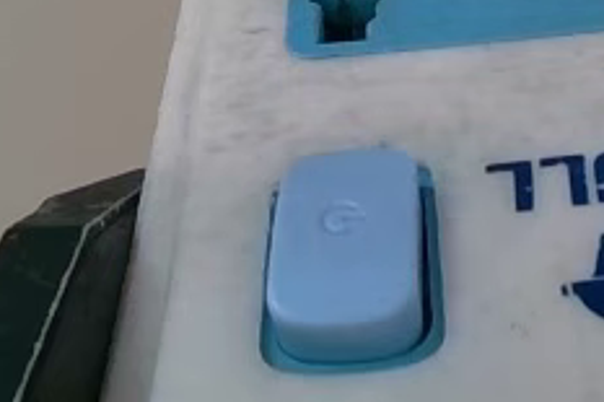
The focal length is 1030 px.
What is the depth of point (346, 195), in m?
0.073
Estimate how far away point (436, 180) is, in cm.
7.8
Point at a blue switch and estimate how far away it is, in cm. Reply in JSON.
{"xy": [346, 237], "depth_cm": 7.0}
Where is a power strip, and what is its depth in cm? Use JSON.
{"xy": [553, 372], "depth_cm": 6.6}
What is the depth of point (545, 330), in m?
0.068
